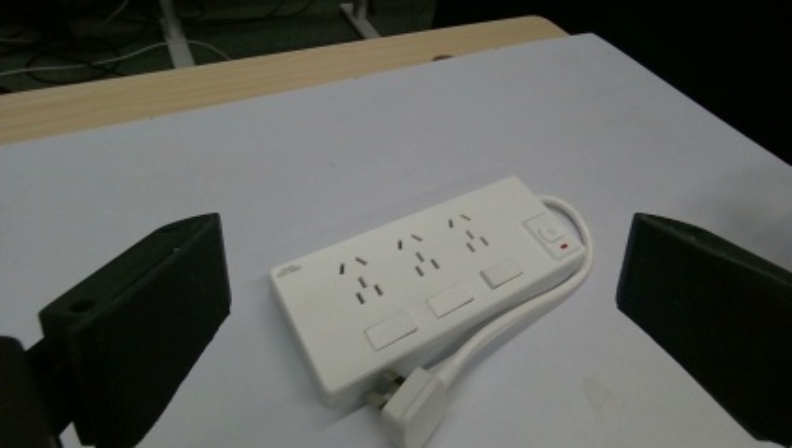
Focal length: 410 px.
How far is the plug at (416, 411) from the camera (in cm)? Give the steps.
True size ≈ 3.4 cm
Edge pixels: (387, 387), (435, 427)
Apparent size = √((435 − 387)² + (427 − 387)²) = 62 px
Distance = focal length × true size / apparent size = 410 × 3.4 / 62 = 22.5 cm
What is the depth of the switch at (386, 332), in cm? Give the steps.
True size ≈ 2.7 cm
Edge pixels: (370, 341), (411, 320)
Apparent size = √((411 − 370)² + (341 − 320)²) = 46 px
Distance = focal length × true size / apparent size = 410 × 2.7 / 46 = 24.1 cm
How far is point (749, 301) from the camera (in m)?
0.067
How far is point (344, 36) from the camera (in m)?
1.746
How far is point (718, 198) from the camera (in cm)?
40.5
